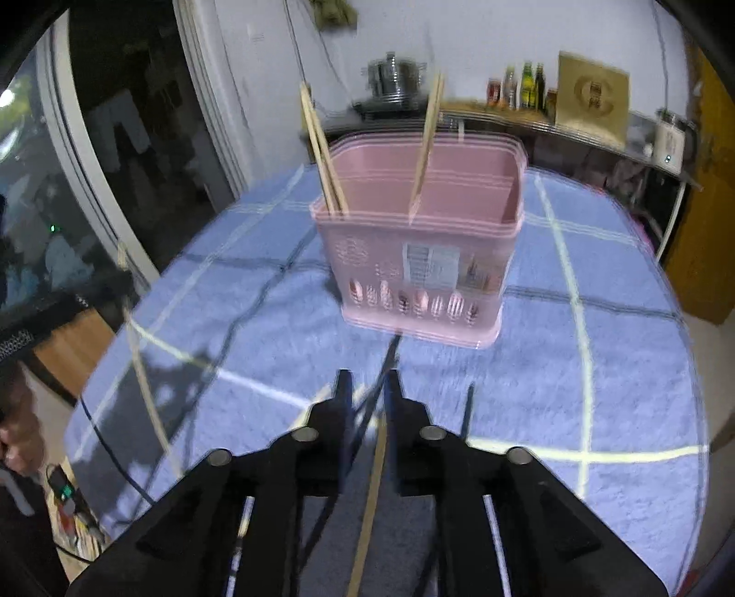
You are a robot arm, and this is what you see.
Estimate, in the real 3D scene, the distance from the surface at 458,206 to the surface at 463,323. 91 mm
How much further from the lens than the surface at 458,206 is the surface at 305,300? 100 mm
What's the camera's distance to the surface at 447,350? 222 mm
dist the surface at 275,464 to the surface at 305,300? 235 mm
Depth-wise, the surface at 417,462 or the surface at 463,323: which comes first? the surface at 417,462
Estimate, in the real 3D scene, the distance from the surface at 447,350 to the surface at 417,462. 160 mm
